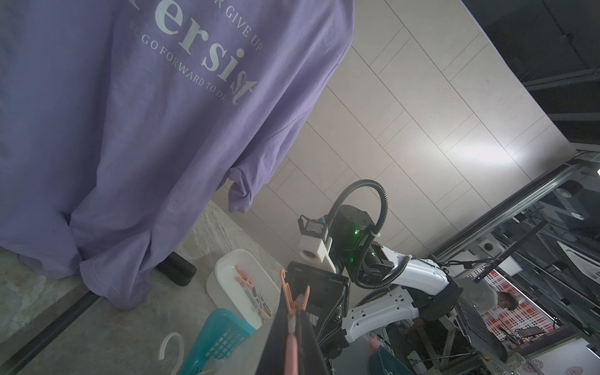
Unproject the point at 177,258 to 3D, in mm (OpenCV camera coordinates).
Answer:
(-260, 131, 478)

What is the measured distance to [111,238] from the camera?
384 mm

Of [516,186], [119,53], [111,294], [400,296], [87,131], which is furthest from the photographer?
[516,186]

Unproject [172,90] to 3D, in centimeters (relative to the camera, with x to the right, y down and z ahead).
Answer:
(-16.2, -13.5, 28.5)

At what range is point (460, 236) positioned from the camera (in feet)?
2.58

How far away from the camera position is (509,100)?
678mm

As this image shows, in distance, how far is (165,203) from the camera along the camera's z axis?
0.34 m

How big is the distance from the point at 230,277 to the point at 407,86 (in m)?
0.79

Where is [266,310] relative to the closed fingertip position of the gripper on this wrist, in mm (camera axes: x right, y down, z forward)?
(-72, 259, 513)

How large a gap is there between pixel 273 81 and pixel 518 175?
36.91 inches

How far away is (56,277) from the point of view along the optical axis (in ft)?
1.11

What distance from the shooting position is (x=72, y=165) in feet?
1.08

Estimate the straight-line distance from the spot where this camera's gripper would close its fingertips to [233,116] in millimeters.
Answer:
270

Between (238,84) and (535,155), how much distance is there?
1.00 m

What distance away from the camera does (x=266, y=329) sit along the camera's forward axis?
0.31 meters

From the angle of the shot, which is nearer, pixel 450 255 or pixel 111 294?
pixel 111 294

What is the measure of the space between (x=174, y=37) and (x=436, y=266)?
65.1cm

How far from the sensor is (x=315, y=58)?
1.054 ft

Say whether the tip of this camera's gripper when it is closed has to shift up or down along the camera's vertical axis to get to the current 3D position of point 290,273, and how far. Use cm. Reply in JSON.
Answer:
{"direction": "down", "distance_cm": 6.2}

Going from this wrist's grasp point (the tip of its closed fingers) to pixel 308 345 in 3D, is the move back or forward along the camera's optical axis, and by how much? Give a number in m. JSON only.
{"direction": "back", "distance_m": 0.026}

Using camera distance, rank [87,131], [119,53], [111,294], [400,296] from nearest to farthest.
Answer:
[119,53] < [87,131] < [111,294] < [400,296]

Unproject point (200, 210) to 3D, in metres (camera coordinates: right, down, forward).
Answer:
(-0.158, 0.023, 0.366)

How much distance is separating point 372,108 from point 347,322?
629mm

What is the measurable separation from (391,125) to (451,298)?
51.2cm

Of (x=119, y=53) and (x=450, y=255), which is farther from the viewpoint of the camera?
(x=450, y=255)

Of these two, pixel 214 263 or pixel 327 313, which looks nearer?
pixel 327 313

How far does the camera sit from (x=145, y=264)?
377 mm
